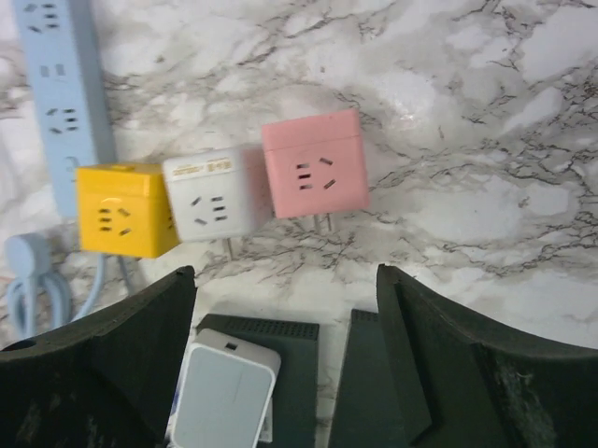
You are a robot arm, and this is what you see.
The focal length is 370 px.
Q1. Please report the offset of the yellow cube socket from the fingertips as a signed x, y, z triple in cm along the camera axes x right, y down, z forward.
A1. -11.3, -2.6, 9.7

